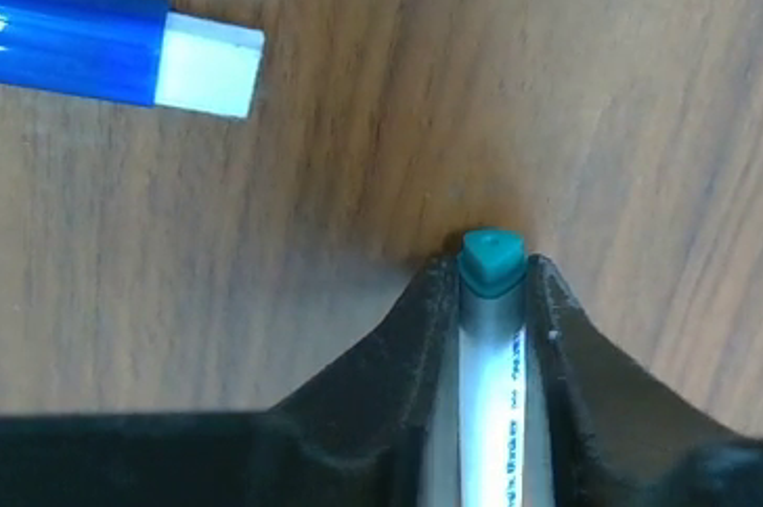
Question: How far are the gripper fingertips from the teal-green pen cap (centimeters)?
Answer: Roughly 1.0 cm.

